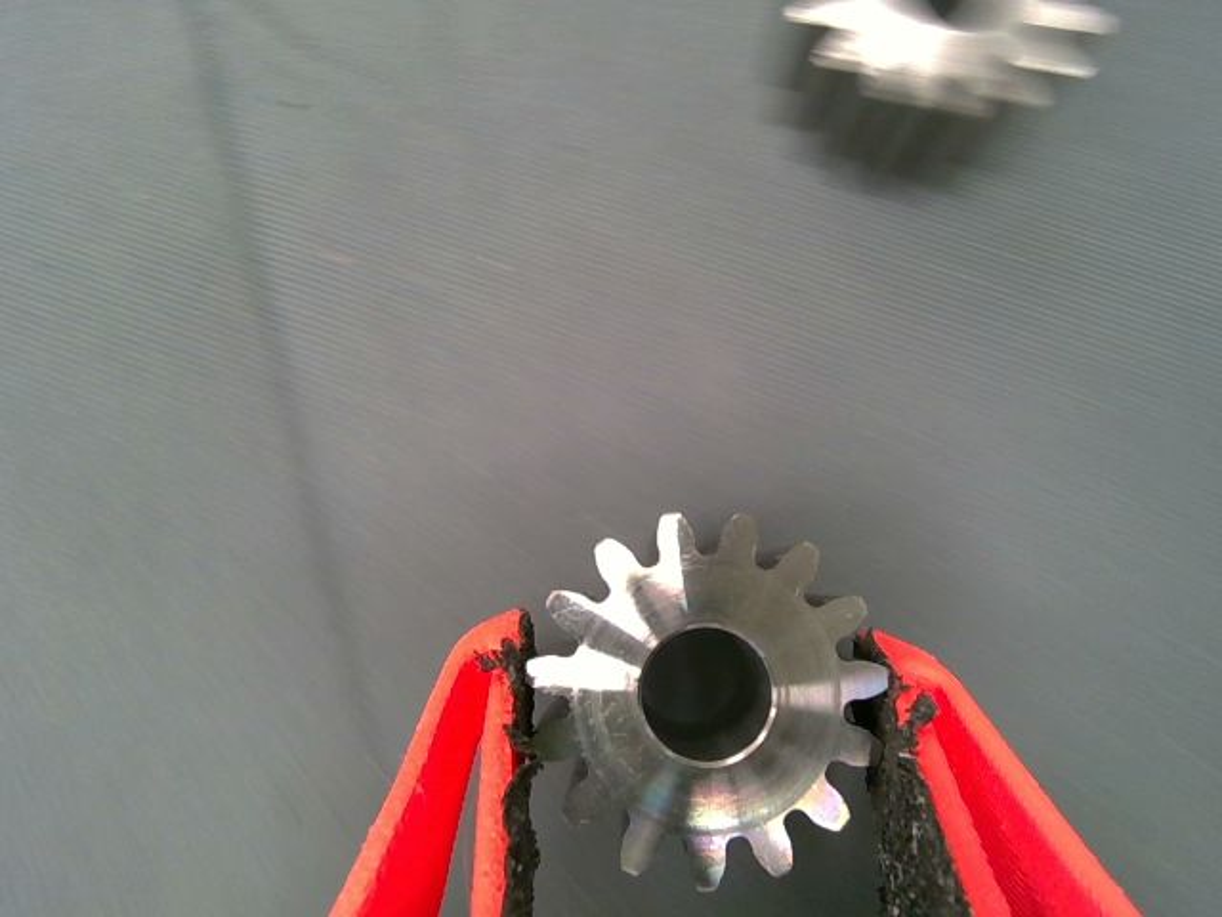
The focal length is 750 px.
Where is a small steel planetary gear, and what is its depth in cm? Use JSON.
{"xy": [705, 717], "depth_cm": 8.4}
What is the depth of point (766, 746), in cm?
7.9
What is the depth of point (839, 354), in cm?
12.7
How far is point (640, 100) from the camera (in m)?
0.14
